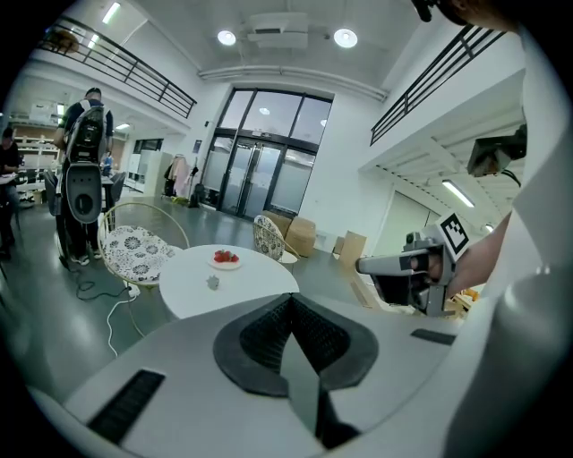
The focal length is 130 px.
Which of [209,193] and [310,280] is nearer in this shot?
[310,280]

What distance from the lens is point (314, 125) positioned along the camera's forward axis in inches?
135.90

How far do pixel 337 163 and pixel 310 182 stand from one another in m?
0.938

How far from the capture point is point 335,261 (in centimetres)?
312.3

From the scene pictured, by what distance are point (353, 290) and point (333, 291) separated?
1.596ft

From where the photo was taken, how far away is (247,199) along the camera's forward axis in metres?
4.013

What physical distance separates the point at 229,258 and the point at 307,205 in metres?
3.241

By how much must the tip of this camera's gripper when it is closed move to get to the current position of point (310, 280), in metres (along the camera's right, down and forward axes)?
(0.305, 0.720, 1.810)

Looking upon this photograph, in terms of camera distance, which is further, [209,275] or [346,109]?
[346,109]

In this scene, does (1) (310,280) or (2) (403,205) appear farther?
(2) (403,205)

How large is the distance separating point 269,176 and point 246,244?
2.244m

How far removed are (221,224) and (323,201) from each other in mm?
2727

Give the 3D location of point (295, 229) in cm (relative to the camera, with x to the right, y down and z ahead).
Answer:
(14.1, 2.1, 278.9)

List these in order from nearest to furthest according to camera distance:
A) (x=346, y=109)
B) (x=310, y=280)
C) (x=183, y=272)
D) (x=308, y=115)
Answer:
(x=183, y=272) < (x=310, y=280) < (x=346, y=109) < (x=308, y=115)

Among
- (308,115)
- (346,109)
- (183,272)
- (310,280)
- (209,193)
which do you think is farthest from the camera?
(209,193)

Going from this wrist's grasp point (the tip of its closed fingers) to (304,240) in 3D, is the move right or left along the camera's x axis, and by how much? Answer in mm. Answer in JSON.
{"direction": "right", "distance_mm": 305}

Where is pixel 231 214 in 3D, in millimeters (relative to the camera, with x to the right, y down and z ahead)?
(-1858, -459, 4157)

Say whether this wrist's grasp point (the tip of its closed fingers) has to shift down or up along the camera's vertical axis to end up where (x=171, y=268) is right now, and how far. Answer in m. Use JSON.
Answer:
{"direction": "down", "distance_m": 0.080}

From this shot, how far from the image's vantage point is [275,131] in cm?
357.8

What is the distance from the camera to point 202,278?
37.9cm

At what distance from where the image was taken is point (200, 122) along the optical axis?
3414 mm

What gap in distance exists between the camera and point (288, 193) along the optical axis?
153.11 inches

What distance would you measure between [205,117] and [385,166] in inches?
229.01

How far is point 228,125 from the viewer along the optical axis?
368.8cm

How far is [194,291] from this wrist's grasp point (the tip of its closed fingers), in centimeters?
36.8

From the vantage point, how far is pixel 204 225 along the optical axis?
9.050ft

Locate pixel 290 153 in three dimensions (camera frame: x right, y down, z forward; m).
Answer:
(0.043, -2.228, 3.706)
